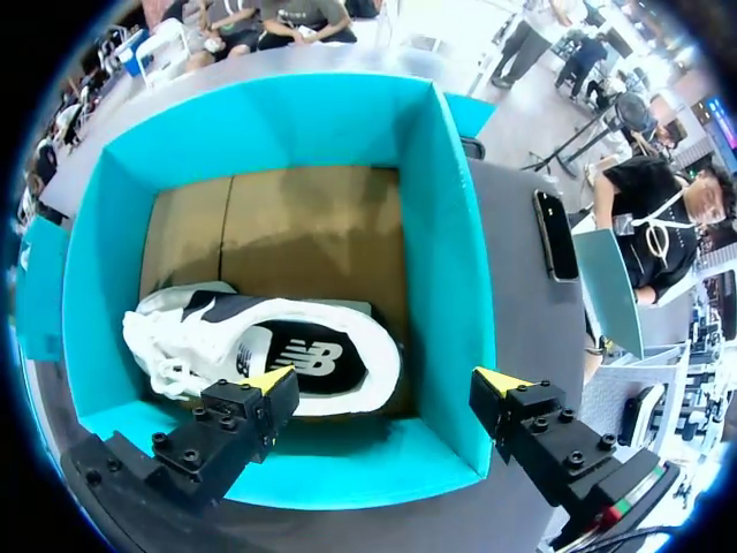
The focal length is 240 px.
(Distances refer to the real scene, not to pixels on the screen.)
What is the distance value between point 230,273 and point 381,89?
0.24 meters

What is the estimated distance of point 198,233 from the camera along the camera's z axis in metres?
0.22

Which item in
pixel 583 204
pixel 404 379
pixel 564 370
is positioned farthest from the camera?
pixel 583 204

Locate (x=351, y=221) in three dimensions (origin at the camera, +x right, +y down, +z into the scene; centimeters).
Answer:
(-3.7, -6.7, 25.7)

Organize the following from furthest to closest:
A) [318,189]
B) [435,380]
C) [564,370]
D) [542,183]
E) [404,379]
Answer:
[542,183] > [564,370] > [318,189] > [404,379] > [435,380]

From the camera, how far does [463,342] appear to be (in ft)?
0.46

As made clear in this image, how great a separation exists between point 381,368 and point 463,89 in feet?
6.20

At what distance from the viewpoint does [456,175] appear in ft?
0.46

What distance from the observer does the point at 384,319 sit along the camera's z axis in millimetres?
247

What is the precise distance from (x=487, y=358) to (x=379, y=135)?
0.23 metres

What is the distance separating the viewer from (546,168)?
1420mm

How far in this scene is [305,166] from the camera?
0.844ft

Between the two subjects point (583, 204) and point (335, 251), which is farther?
point (583, 204)

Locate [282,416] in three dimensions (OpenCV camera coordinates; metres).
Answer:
(-0.043, 0.056, 0.084)

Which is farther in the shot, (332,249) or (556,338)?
(556,338)

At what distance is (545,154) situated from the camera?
1.50 meters

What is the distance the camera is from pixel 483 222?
29.4cm

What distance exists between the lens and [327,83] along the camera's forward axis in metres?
0.15

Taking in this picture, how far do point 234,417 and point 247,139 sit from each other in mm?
252

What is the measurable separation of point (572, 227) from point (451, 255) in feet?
2.43

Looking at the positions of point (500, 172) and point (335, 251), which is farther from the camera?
point (500, 172)

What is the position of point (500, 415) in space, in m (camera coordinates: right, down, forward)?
(0.044, 0.050, 0.075)

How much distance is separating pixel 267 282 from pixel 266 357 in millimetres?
111
